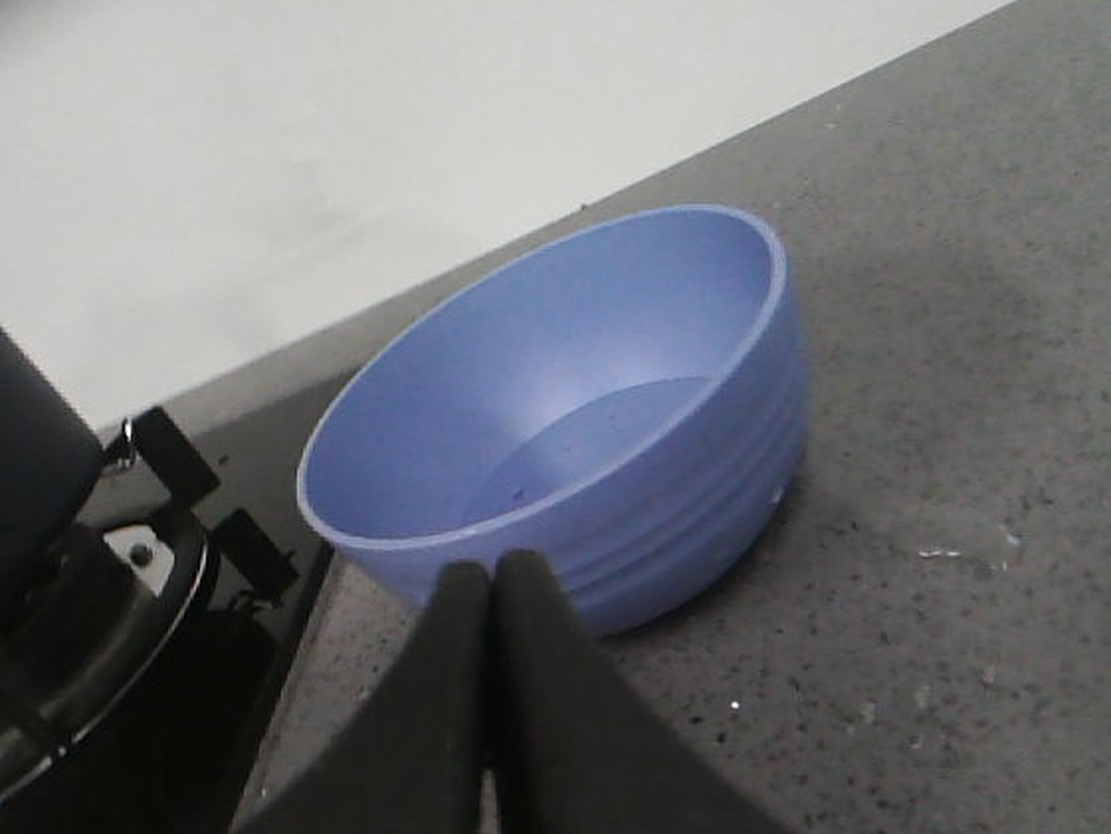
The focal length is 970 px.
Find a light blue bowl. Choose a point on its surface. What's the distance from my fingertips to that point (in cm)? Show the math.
Where the fingertips would meet: at (504, 627), depth ≈ 11.7 cm
Light blue bowl: at (599, 409), depth ≈ 33.7 cm
Ahead = object depth - fingertip depth = 33.7 - 11.7 = 22.0 cm
Right of the fingertips ≈ 3.4 cm
Down from the fingertips ≈ -1.6 cm
Straight-line distance = sqrt(ahead^2 + right^2 + down^2) = sqrt(22.0^2 + 3.4^2 + (-1.6)^2) = 22.3 cm
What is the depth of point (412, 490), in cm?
31.8
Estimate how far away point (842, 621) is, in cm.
23.6
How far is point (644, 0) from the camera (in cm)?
52.1
